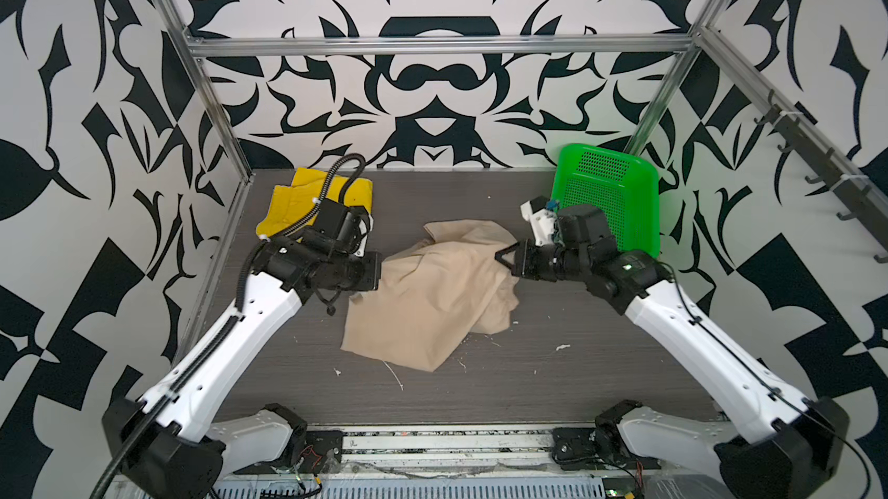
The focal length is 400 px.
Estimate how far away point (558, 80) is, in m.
1.067
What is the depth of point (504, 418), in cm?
79.9
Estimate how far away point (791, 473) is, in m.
0.376
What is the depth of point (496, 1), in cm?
90.1
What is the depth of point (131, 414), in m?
0.388
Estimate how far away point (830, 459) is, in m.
0.407
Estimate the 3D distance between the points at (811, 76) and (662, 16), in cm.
33.5
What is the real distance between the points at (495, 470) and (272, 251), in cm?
58.6
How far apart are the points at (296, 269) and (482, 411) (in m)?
0.538
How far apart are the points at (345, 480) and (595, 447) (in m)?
0.464
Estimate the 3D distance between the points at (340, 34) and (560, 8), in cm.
51.6
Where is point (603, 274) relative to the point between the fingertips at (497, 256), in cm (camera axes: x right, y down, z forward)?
10.1, -0.1, -22.1
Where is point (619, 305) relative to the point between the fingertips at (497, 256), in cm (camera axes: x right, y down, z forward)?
11.9, 4.0, -23.0
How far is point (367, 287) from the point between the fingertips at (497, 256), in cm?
26.4
